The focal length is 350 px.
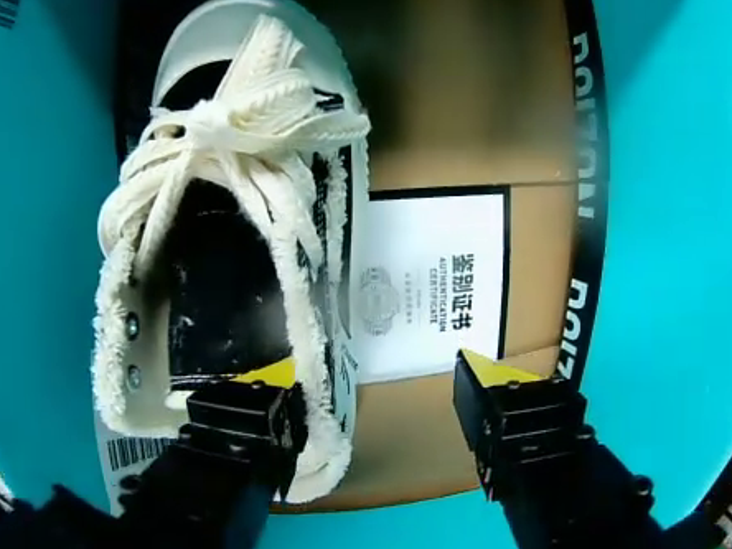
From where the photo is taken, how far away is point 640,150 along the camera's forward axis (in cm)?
12.9

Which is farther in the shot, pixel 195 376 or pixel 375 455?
pixel 375 455

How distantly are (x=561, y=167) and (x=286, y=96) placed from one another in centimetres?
17.2

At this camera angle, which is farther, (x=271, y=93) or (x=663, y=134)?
(x=663, y=134)

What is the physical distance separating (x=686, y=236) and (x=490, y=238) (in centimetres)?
11.3

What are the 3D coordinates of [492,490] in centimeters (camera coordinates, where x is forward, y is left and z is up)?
(7.4, -3.1, -5.8)

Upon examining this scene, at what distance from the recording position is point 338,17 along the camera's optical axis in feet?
0.490

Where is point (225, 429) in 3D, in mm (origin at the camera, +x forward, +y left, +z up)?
(75, 35, -39)

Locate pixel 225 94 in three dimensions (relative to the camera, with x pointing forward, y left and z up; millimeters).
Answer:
(87, 43, 51)

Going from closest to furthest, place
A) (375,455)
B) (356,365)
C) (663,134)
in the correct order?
(663,134) < (356,365) < (375,455)

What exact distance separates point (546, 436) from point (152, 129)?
0.483 ft

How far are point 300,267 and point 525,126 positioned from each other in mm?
159

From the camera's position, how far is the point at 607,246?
165 mm

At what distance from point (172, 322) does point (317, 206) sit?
2.46 inches

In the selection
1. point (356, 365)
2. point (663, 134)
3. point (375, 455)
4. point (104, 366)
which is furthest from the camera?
point (375, 455)

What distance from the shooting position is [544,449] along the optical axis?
2.66 inches

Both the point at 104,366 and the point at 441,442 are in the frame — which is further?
the point at 441,442

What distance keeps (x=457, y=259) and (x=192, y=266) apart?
0.466 feet

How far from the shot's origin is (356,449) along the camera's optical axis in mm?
226

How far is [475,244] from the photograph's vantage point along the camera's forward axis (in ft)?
0.635

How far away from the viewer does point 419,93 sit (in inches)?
6.52

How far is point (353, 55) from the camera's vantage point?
0.157m

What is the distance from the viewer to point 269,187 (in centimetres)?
9.1
